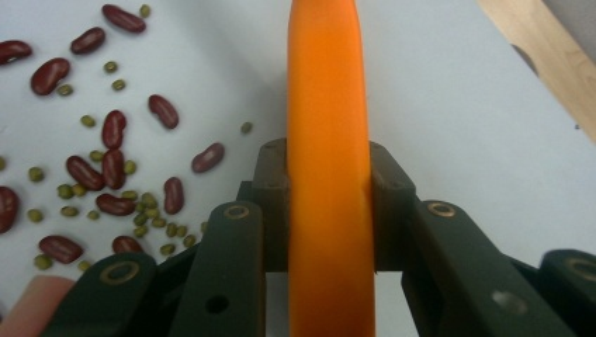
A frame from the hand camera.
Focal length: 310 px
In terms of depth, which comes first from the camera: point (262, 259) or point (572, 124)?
point (262, 259)
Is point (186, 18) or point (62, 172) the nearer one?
point (62, 172)
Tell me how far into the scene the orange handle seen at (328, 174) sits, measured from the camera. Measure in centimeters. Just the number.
6.7
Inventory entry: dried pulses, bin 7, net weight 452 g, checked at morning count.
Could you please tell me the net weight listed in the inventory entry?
The listed net weight is 452 g.
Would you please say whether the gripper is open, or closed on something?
Closed on an object
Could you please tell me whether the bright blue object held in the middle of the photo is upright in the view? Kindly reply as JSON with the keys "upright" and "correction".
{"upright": true, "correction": "The held object is orange, not bright blue."}
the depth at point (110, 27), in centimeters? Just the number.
13.1
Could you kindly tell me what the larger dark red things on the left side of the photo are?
Kidney beans
